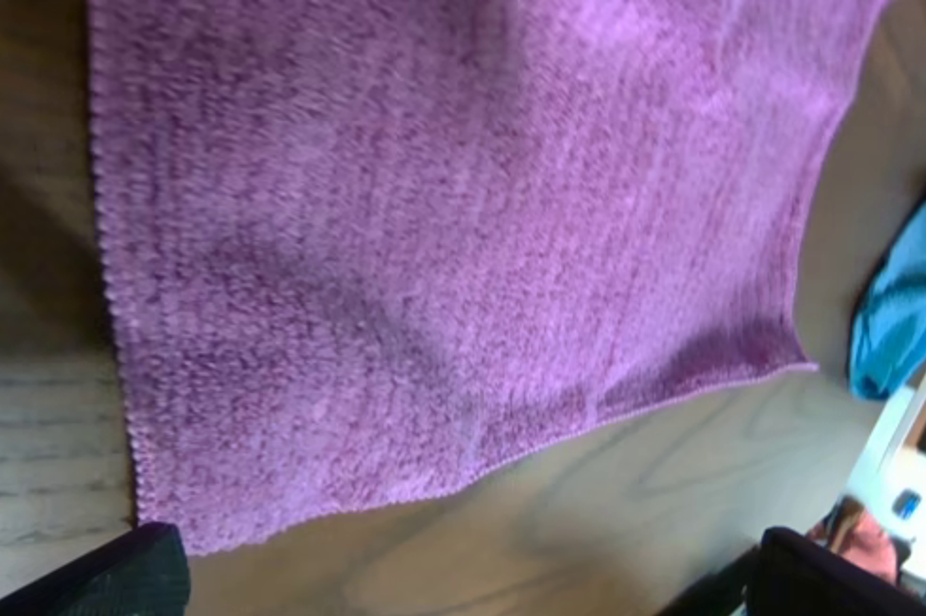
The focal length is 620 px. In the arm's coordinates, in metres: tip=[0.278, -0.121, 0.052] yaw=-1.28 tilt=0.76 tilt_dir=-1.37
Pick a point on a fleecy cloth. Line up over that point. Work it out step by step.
Fleecy cloth: at (454, 201)
Spot straight below the gripper: (292, 416)
Gap right in the image ≈ 0.057 m
Gap up in the image ≈ 0.031 m
Image right, in the arm's axes = (cos(yaw), sin(yaw)) = (cos(-1.28), sin(-1.28)) = (0.287, -0.958)
Image up, in the arm's axes = (-sin(yaw), cos(yaw)) = (0.958, 0.287)
Move = gap right × image right + gap up × image up = 0.057 × (0.287, -0.958) + 0.031 × (0.958, 0.287) = (0.046, -0.046) m
Goal = tip + move = (0.278, -0.121) + (0.046, -0.046) = (0.324, -0.167) m
Length of the move = √(0.046² + (-0.046)²) = 0.065 m
Lined up before moving (within 0.02 m)? 0.065 ≥ 0.02, so no
